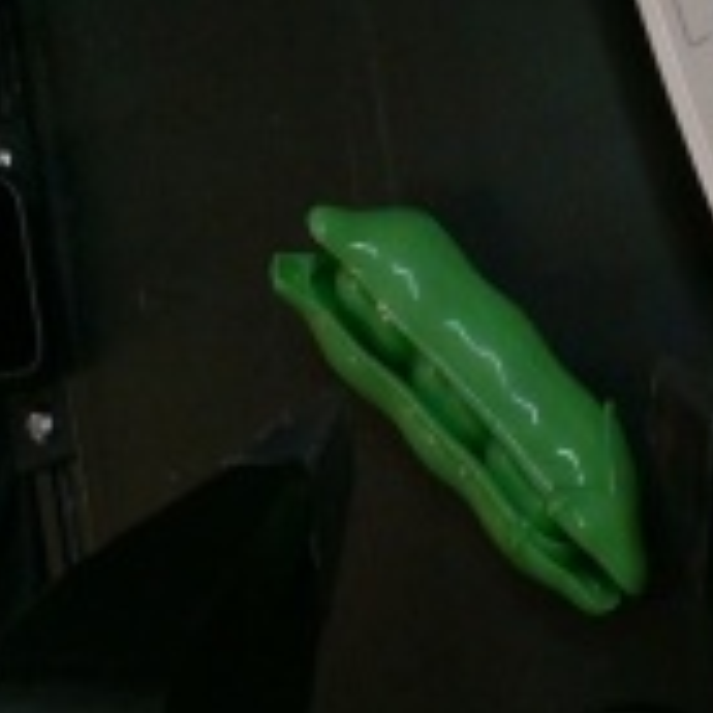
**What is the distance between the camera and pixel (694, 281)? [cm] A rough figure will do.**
17 cm

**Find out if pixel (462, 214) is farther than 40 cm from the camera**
Nope

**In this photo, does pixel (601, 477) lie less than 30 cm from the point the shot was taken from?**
Yep

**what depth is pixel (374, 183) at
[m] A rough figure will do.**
0.20 m

